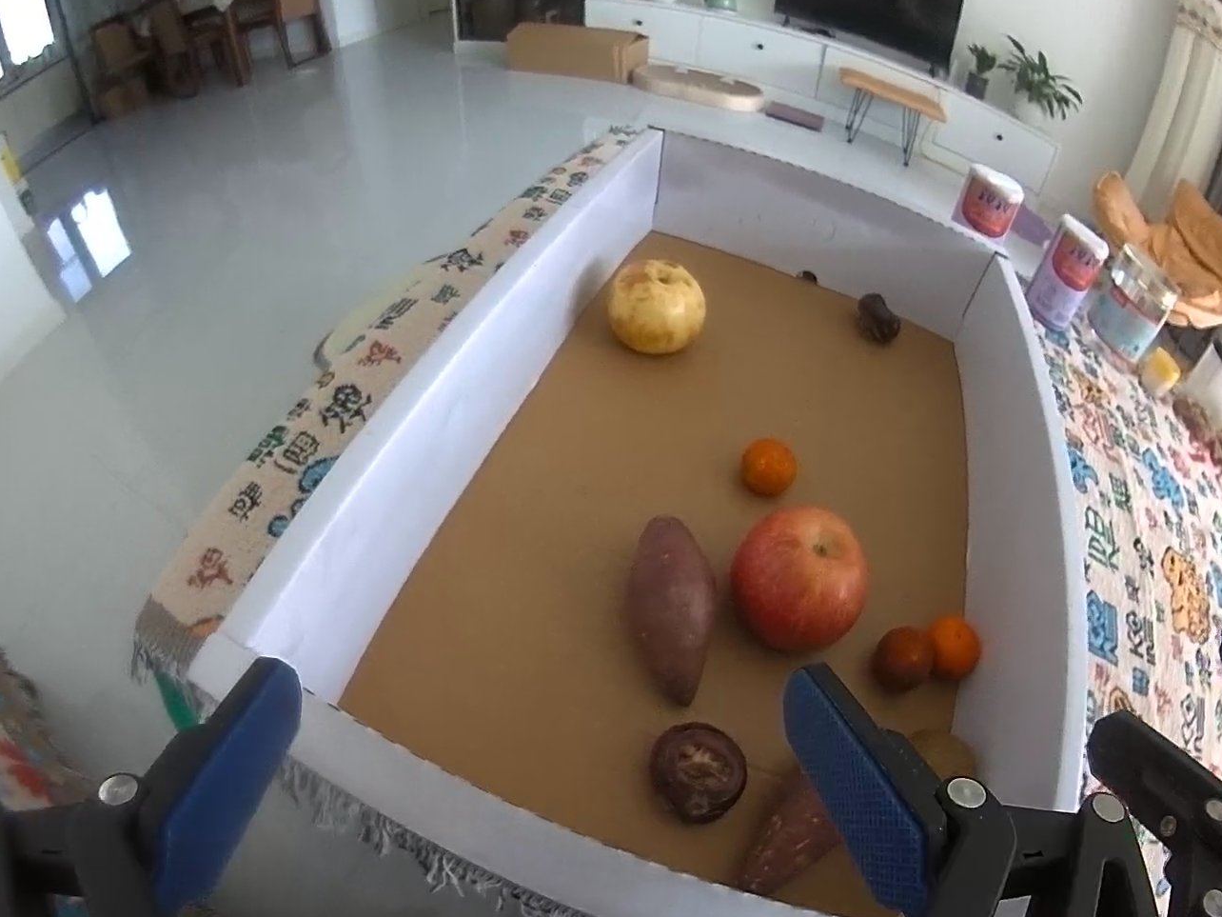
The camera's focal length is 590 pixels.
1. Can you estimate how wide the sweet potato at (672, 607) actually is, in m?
0.041m
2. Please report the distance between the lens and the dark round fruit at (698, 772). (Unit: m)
0.211m
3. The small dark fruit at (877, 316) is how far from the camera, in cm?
37.2cm
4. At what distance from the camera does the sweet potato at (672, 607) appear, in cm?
24.2cm
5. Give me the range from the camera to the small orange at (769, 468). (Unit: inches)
11.7in
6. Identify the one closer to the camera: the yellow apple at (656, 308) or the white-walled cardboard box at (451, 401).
The white-walled cardboard box
